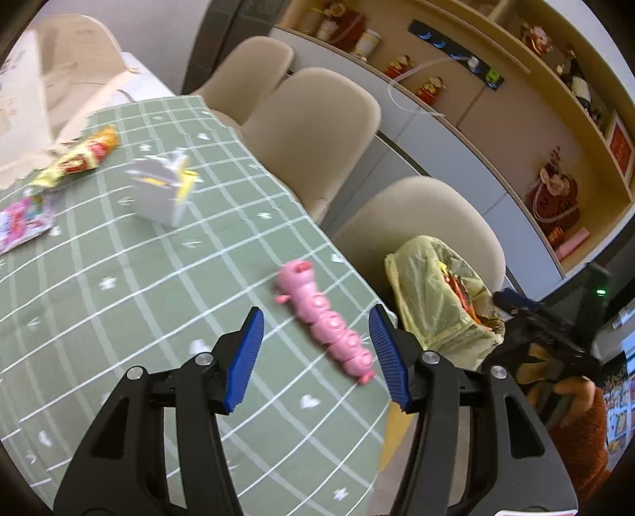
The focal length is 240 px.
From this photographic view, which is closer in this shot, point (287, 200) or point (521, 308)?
point (521, 308)

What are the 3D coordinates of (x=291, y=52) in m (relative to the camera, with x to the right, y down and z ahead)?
(-0.101, -0.871, 0.781)

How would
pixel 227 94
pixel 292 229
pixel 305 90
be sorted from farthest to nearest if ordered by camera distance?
1. pixel 227 94
2. pixel 305 90
3. pixel 292 229

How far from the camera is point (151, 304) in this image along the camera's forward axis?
17.7cm

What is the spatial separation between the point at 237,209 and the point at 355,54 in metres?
1.091

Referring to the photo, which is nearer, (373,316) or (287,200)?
(373,316)

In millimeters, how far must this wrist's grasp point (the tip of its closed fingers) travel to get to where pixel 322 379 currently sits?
118

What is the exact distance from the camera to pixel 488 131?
2.467 feet

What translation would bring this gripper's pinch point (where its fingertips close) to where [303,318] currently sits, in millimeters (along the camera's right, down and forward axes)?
(-11, 28, 102)

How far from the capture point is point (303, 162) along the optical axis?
818 mm

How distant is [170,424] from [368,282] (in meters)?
0.386

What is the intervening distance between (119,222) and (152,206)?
0.047 meters

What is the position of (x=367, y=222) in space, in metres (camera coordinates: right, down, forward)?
(0.092, -0.054, 0.416)

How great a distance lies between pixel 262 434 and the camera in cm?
15.9

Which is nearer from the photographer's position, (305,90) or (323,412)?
(323,412)

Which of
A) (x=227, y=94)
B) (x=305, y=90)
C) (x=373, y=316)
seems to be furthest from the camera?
(x=227, y=94)

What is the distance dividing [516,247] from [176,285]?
961 millimetres

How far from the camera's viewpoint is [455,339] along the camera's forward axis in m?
0.271

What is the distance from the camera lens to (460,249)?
431 mm

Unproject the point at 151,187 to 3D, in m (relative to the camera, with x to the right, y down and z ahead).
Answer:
(-0.154, -0.063, 0.185)

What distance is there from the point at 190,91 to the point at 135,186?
182.1cm

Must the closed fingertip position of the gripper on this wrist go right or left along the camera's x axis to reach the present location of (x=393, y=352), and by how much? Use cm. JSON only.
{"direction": "right", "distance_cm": 3.0}

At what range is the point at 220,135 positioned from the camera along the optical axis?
1.167ft

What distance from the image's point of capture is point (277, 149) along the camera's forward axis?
83.9 cm

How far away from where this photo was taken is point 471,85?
0.692 meters

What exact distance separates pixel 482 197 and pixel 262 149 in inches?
32.31

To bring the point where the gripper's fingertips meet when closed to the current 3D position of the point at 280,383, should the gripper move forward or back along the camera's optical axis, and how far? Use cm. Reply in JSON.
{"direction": "forward", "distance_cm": 6.3}
